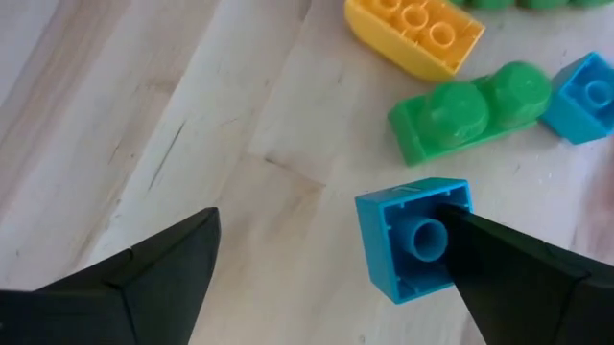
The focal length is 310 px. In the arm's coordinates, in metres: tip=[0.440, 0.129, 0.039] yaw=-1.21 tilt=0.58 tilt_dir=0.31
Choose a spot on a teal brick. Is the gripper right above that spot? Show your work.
Teal brick: pixel (413, 239)
Going straight down, the gripper lands at: (324, 228)
Offset right in the image ~ 0.023 m
Offset up in the image ~ -0.005 m
Image right, in the arm's axes = (cos(yaw), sin(yaw)) = (cos(-1.21), sin(-1.21)) = (0.353, -0.936)
Image up, in the arm's axes = (-sin(yaw), cos(yaw)) = (0.936, 0.353)
Move = offset right * image right + offset up * image up = 0.023 * (0.353, -0.936) + (-0.005) * (0.936, 0.353) = (0.003, -0.023) m
New position = tip + move = (0.440, 0.129) + (0.003, -0.023) = (0.443, 0.106) m
Distance to move = sqrt(0.003**2 + (-0.023)**2) = 0.023 m
Lined up (within 0.02 m)? 0.023 >= 0.02, so no
